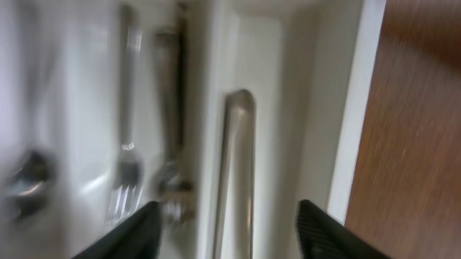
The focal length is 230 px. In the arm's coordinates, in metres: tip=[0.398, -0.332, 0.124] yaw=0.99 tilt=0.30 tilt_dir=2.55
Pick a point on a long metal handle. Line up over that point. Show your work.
Long metal handle: pixel (238, 173)
Where the gripper would land: (229, 146)
Error right in the image: about 0.008 m
Error up in the image: about -0.027 m
Image right, in the arm's axes = (cos(yaw), sin(yaw)) = (cos(0.99), sin(0.99)) = (0.549, 0.836)
Image up, in the arm's axes = (-sin(yaw), cos(yaw)) = (-0.836, 0.549)
Move = error right * image right + error up * image up = 0.008 * (0.549, 0.836) + (-0.027) * (-0.836, 0.549) = (0.027, -0.008) m
New position = tip + move = (0.398, -0.332) + (0.027, -0.008) = (0.425, -0.340) m
Length of the move = sqrt(0.027^2 + (-0.008)^2) = 0.028 m
Lined up before the move (within 0.02 m)? 0.028 >= 0.02, so no
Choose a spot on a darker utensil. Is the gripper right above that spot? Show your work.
Darker utensil: pixel (176, 137)
Where the gripper would land: (229, 146)
Error right in the image: about -0.048 m
Error up in the image: about 0.008 m
Image right, in the arm's axes = (cos(yaw), sin(yaw)) = (cos(0.99), sin(0.99)) = (0.549, 0.836)
Image up, in the arm's axes = (-sin(yaw), cos(yaw)) = (-0.836, 0.549)
Move = error right * image right + error up * image up = -0.048 * (0.549, 0.836) + 0.008 * (-0.836, 0.549) = (-0.033, -0.036) m
New position = tip + move = (0.398, -0.332) + (-0.033, -0.036) = (0.365, -0.368) m
Length of the move = sqrt((-0.033)^2 + (-0.036)^2) = 0.049 m
Lined up (within 0.02 m)? 0.049 >= 0.02, so no
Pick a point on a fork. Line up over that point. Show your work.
Fork: pixel (127, 165)
Where the gripper would land: (229, 146)
Error right in the image: about -0.095 m
Error up in the image: about -0.019 m
Image right, in the arm's axes = (cos(yaw), sin(yaw)) = (cos(0.99), sin(0.99)) = (0.549, 0.836)
Image up, in the arm's axes = (-sin(yaw), cos(yaw)) = (-0.836, 0.549)
Move = error right * image right + error up * image up = -0.095 * (0.549, 0.836) + (-0.019) * (-0.836, 0.549) = (-0.036, -0.090) m
New position = tip + move = (0.398, -0.332) + (-0.036, -0.090) = (0.362, -0.422) m
Length of the move = sqrt((-0.036)^2 + (-0.090)^2) = 0.097 m
Lined up before the move (within 0.02 m)? 0.097 >= 0.02, so no
